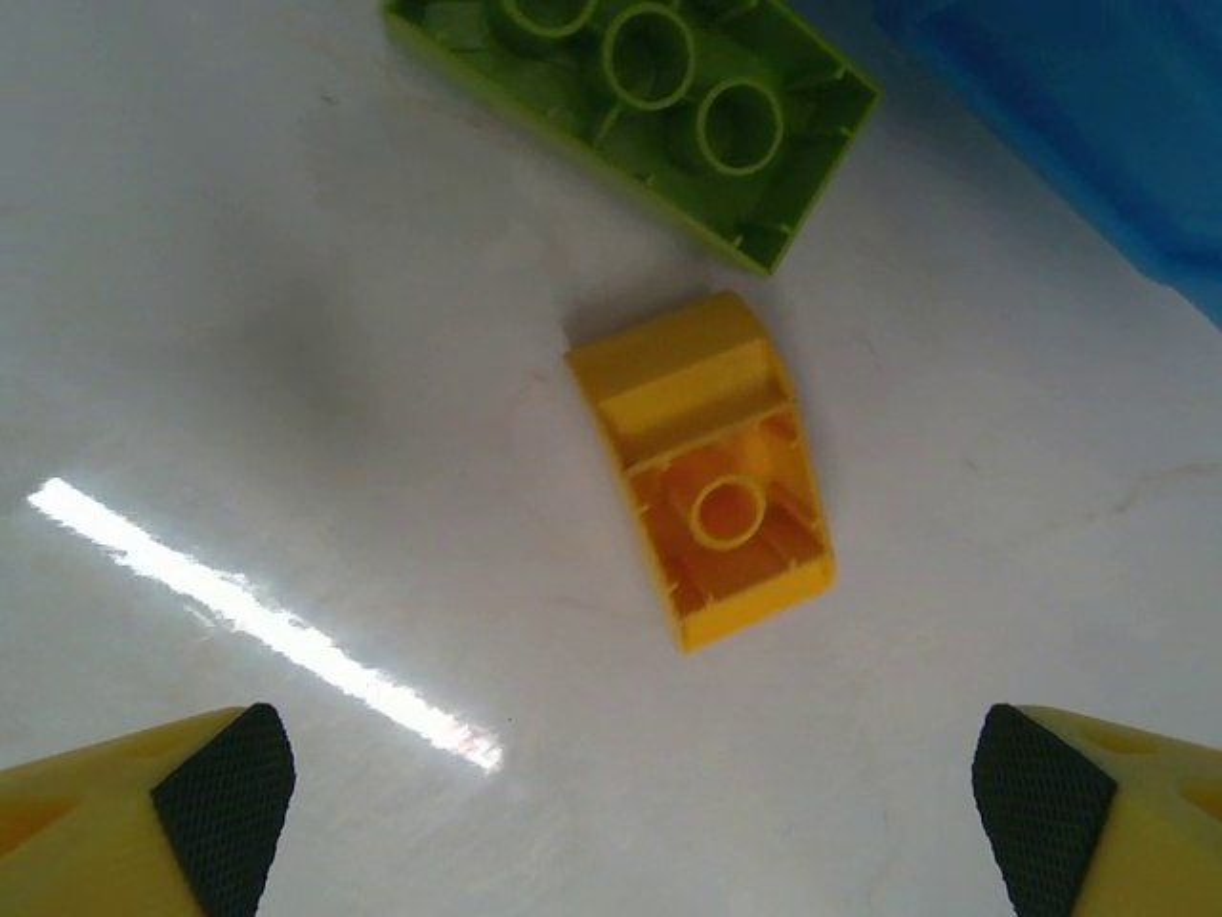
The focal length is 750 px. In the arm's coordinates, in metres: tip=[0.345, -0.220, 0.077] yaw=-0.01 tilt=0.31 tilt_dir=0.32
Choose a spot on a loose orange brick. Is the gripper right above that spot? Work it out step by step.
Loose orange brick: at (711, 488)
Going straight down, the gripper lands at: (537, 545)
Gap right in the image ≈ 0.027 m
Gap up in the image ≈ 0.016 m
Image right, in the arm's axes = (cos(yaw), sin(yaw)) = (cos(-0.01), sin(-0.01)) = (1.000, -0.010)
Image up, in the arm's axes = (-sin(yaw), cos(yaw)) = (0.010, 1.000)
Move = gap right × image right + gap up × image up = 0.027 × (1.000, -0.010) + 0.016 × (0.010, 1.000) = (0.027, 0.016) m
Goal = tip + move = (0.345, -0.220) + (0.027, 0.016) = (0.372, -0.204) m
Length of the move = √(0.027² + 0.016²) = 0.031 m
Lined up (within 0.02 m)? 0.031 ≥ 0.02, so no
